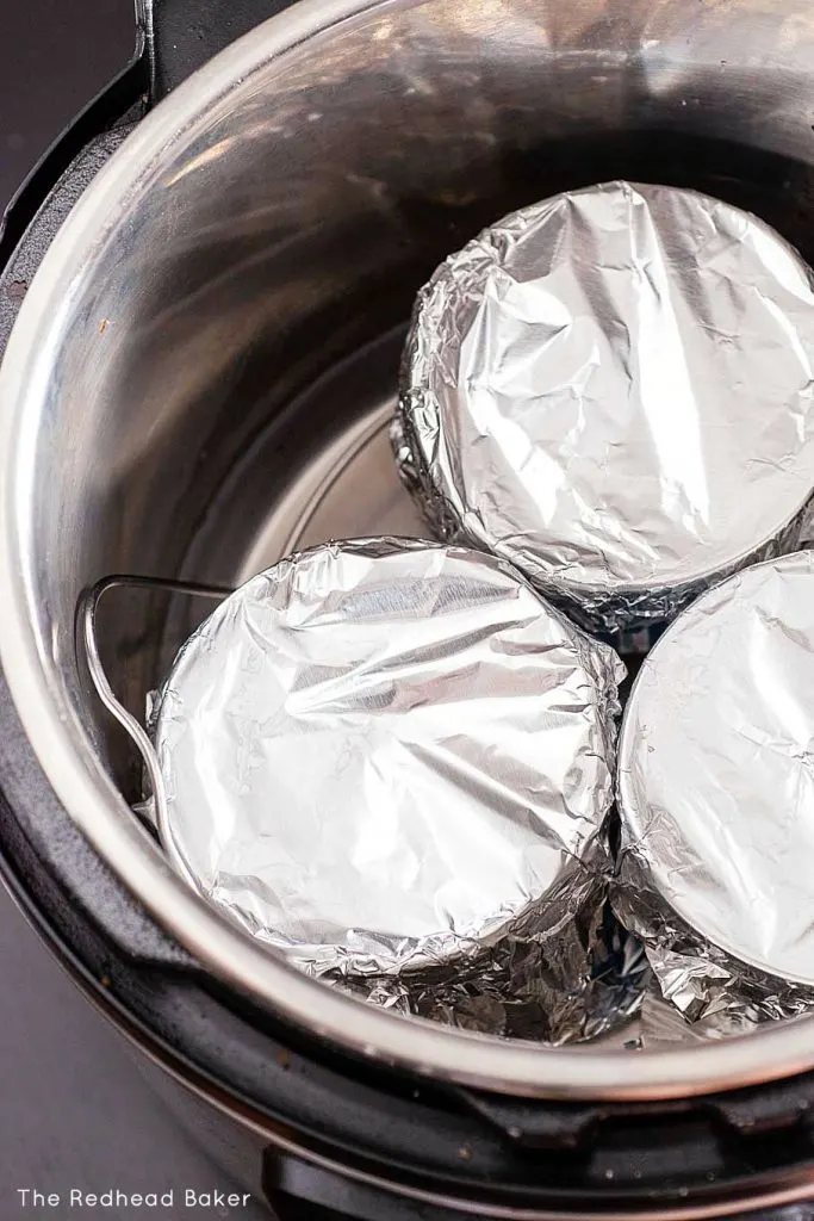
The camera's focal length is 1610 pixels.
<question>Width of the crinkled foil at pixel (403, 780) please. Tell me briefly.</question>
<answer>Probably around 8.7 centimeters.</answer>
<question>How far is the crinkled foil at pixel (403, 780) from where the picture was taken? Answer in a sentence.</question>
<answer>The depth is 30.9 centimeters.</answer>
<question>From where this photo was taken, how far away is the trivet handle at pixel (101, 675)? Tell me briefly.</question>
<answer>Maybe 32.0 centimeters.</answer>
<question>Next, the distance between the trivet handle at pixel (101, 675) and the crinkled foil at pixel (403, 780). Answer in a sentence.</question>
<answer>I get 6.4 centimeters.</answer>
